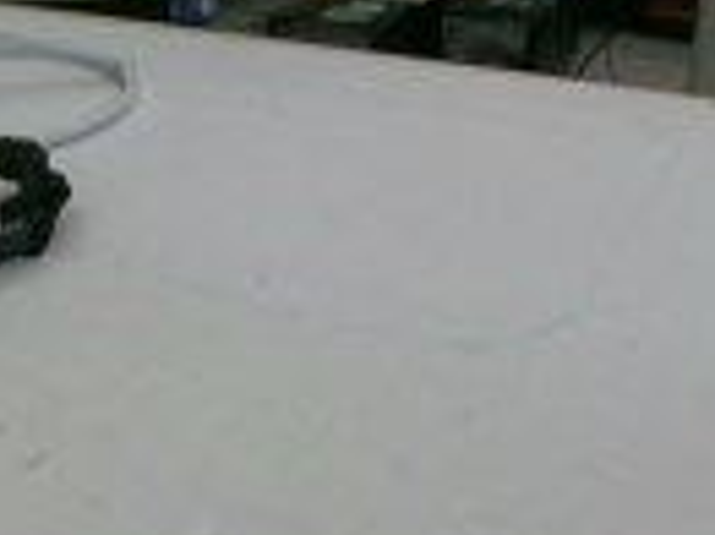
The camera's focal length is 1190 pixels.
Operator: Of the two, the point at [537, 384] and the point at [210, 73], which one is farther back?
Robot: the point at [210, 73]
Operator: Tell me the distance from the camera to the point at [341, 281]. Roughly is fine.
Robot: approx. 299 millimetres
Operator: how far past the point at [373, 302] is the point at [128, 62], depth-wise
Roughly is fine.
Robot: approx. 164 millimetres
Operator: Give me the direct distance from the point at [537, 384] to the point at [428, 30]. Roughly is fine.
Robot: approx. 1614 millimetres
Operator: Of the two, the point at [428, 30] and the point at [193, 90], which one is farther back?
Robot: the point at [428, 30]
